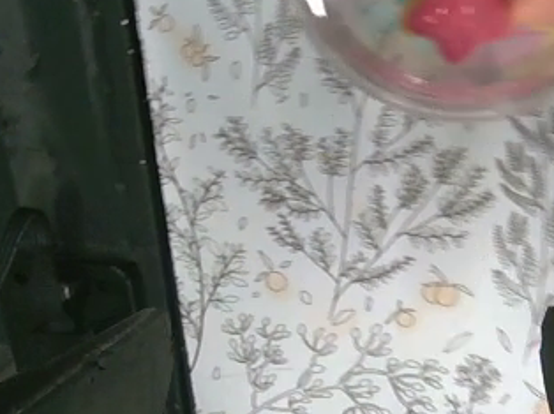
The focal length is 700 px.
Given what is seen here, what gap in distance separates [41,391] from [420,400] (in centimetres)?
21.6

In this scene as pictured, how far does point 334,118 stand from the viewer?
25.4 centimetres

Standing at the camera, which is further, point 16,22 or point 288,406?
point 288,406

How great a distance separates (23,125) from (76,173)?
0.03m

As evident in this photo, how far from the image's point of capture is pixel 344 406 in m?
0.30

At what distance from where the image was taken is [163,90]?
0.27 meters

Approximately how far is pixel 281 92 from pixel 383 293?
3.45 inches

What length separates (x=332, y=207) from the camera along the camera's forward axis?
0.874 ft

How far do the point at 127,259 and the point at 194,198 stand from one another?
0.157ft

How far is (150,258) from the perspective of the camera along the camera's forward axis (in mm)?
305

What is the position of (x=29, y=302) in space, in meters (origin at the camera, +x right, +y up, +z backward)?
(-0.112, -0.044, -0.330)

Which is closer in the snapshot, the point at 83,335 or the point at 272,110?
the point at 272,110

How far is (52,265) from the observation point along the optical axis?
1.047ft

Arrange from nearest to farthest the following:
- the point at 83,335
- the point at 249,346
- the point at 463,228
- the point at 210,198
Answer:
the point at 463,228
the point at 210,198
the point at 249,346
the point at 83,335

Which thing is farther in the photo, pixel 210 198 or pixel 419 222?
pixel 210 198

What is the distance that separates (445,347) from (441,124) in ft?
0.30

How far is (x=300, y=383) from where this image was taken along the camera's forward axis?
302 mm

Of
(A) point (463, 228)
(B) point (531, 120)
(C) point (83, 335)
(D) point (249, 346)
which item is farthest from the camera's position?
(C) point (83, 335)

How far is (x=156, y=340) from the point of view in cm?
14.0

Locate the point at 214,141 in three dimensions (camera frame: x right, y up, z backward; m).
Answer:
(-0.023, 0.025, -0.273)

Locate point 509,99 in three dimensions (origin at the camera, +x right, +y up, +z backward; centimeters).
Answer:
(5.7, 2.7, -16.7)

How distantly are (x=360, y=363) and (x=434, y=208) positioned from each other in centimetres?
7.8

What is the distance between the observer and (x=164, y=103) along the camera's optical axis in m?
0.27
